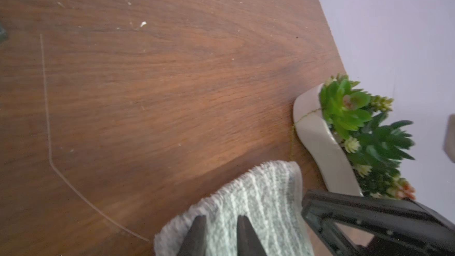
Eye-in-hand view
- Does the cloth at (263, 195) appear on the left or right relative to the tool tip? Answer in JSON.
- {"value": "right"}
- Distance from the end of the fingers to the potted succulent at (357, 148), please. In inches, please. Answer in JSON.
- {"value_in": 7.1}
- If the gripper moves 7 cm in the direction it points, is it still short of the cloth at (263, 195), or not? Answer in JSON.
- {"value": false}
